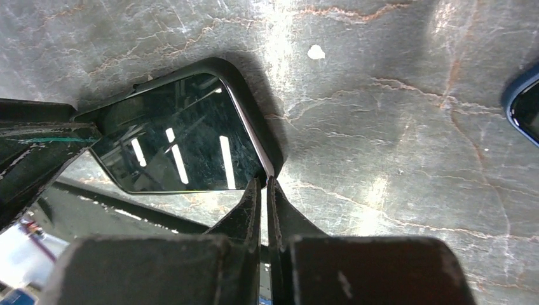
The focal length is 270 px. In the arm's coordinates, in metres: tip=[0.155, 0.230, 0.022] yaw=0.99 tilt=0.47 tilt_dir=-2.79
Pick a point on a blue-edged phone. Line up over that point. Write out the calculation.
Blue-edged phone: pixel (521, 94)
Going straight down, the gripper lands at: (275, 166)
Gap right in the image ≈ 0.092 m
Gap up in the image ≈ 0.062 m
Image right, in the arm's axes = (cos(yaw), sin(yaw)) = (cos(0.99), sin(0.99)) = (0.549, 0.836)
Image up, in the arm's axes = (-sin(yaw), cos(yaw)) = (-0.836, 0.549)
Move = gap right * image right + gap up * image up = 0.092 * (0.549, 0.836) + 0.062 * (-0.836, 0.549) = (-0.001, 0.111) m
Goal = tip + move = (0.155, 0.230) + (-0.001, 0.111) = (0.154, 0.341) m
Distance to move = sqrt((-0.001)^2 + 0.111^2) = 0.111 m
Already lined up (within 0.02 m)? 0.111 >= 0.02, so no
